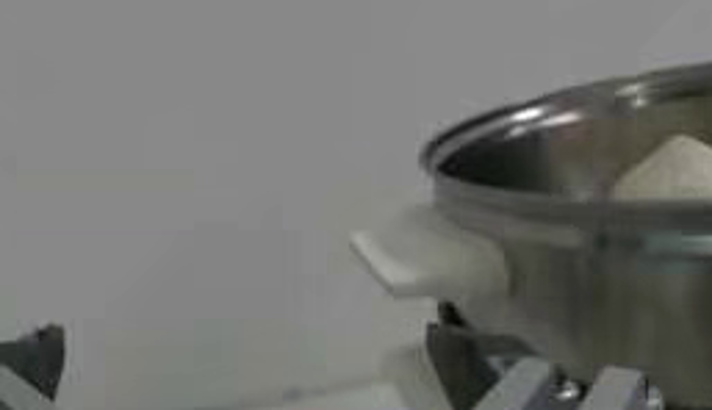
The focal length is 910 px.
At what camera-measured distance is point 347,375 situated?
2.416 ft

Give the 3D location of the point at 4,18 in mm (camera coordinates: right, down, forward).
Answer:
(-255, -135, 622)

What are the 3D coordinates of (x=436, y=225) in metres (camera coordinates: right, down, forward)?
(0.031, 0.008, 0.383)

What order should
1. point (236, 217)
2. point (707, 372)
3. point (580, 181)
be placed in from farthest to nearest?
point (236, 217) → point (580, 181) → point (707, 372)

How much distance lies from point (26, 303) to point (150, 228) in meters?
0.111

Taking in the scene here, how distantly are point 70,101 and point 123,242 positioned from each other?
0.374ft

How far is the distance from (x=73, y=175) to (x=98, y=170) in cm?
1.9

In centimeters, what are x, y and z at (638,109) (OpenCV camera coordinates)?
(15.1, -5.3, 52.5)

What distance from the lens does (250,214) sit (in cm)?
69.4

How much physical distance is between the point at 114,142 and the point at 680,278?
456mm

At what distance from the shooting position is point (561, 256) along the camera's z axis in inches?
12.91

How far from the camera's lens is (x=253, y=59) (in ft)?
2.197

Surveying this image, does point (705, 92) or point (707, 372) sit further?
point (705, 92)

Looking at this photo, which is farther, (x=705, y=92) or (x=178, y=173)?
(x=178, y=173)

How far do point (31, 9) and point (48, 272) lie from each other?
0.198 m

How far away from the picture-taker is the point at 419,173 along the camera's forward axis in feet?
2.356

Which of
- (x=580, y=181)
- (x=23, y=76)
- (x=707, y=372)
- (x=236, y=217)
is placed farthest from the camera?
(x=236, y=217)

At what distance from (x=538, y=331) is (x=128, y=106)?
0.403 meters

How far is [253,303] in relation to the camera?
709mm

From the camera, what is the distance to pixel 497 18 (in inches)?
27.76

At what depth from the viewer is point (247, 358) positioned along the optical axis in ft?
2.354

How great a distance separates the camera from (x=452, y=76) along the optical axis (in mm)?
707

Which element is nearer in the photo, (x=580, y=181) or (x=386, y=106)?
(x=580, y=181)
